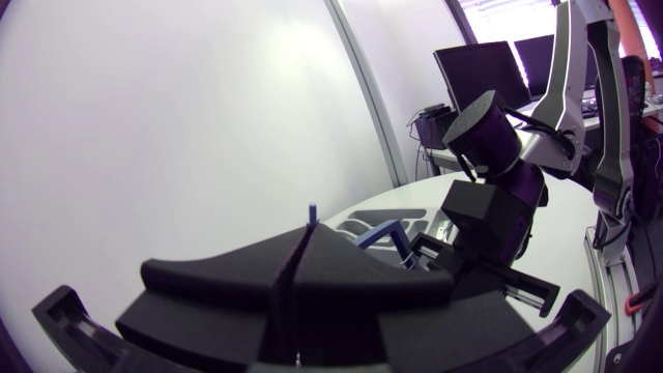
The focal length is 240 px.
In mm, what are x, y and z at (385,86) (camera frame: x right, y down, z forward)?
(460, -594, 1572)

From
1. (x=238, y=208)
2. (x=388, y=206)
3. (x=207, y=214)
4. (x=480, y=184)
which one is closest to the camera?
(x=480, y=184)

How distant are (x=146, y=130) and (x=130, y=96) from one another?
12.4 cm

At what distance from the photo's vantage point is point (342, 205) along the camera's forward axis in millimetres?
1063

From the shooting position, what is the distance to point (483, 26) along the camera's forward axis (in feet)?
5.023

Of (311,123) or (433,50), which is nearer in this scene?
(311,123)

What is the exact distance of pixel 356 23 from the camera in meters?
1.479

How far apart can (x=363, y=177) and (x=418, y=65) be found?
4.592 feet

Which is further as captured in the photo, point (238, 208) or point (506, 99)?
point (506, 99)

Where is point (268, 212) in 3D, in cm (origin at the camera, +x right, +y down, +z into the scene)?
(-18.6, 15.4, 80.3)

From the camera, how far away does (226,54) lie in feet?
2.480

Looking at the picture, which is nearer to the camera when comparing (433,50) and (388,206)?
(388,206)

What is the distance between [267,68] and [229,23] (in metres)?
0.266

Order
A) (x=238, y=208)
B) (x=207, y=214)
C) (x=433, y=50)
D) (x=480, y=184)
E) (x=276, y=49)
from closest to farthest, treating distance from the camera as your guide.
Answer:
(x=480, y=184) → (x=207, y=214) → (x=238, y=208) → (x=276, y=49) → (x=433, y=50)

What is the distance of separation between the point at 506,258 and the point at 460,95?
3.830 feet

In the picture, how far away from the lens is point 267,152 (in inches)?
32.92

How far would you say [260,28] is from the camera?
34.51 inches

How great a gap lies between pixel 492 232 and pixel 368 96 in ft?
2.972

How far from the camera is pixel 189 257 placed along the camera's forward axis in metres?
0.580

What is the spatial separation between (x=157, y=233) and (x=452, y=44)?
2390 millimetres

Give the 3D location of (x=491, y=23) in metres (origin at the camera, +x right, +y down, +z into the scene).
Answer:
(1.612, -1.387, 1.464)

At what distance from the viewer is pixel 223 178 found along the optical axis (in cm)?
70.4

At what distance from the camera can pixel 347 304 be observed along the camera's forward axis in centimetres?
3.9
